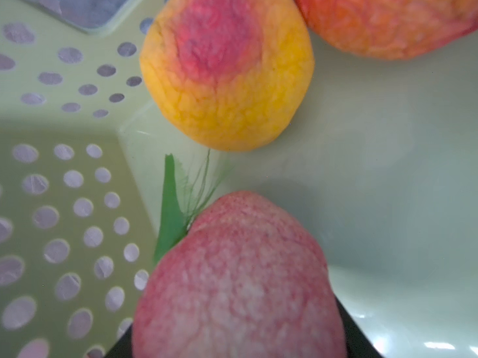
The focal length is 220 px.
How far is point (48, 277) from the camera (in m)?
0.086
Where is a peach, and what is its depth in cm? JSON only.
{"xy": [228, 57], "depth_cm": 6.3}
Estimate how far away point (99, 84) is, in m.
0.111
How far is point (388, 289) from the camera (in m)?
0.096
